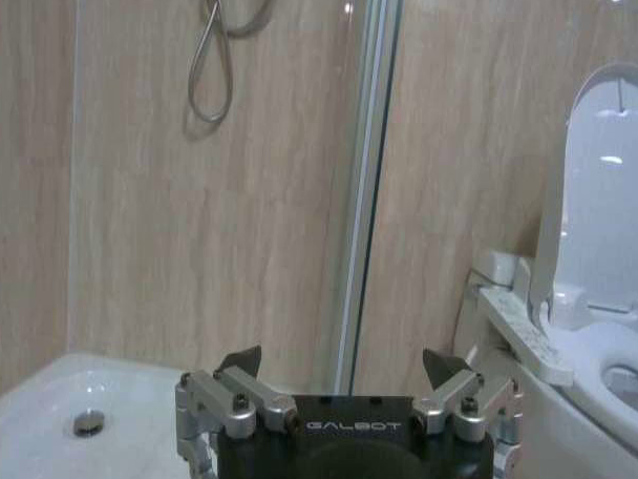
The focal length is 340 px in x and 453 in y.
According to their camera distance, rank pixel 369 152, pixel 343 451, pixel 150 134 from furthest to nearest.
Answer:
pixel 150 134
pixel 369 152
pixel 343 451

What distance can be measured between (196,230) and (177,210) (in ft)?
0.229

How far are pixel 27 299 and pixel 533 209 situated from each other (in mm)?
1450

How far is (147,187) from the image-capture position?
1015 millimetres

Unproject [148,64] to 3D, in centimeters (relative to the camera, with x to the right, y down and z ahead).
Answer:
(-48.7, -37.6, 99.3)

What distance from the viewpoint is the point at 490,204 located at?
106.2 centimetres

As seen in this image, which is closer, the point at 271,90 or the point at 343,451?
the point at 343,451

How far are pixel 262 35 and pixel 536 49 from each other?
2.730 feet

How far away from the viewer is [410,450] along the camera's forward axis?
128 millimetres

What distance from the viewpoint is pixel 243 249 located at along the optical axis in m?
1.040

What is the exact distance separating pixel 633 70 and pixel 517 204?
0.360 metres

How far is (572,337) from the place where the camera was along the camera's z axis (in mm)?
747

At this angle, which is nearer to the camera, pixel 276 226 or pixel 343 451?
pixel 343 451

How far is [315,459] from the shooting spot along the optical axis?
124 millimetres

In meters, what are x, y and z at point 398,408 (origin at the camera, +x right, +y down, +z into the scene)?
(0.034, 0.053, 0.143)

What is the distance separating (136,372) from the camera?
1.028 m

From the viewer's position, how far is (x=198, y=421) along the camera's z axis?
0.539 ft

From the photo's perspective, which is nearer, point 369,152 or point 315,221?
point 369,152

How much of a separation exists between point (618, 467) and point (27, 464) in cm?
115.8

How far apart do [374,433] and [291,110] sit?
953 mm

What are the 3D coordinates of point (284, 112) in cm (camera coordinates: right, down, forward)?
(-9.8, -28.1, 101.7)

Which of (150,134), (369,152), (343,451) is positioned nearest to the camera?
(343,451)

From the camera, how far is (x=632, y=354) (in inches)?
29.39
